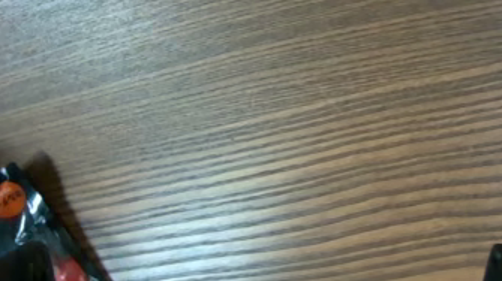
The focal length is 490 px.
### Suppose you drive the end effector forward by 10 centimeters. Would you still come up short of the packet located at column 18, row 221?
yes

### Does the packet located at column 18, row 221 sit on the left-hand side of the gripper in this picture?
yes

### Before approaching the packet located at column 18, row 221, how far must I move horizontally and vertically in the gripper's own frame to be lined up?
14.4 centimeters left; 11.4 centimeters down

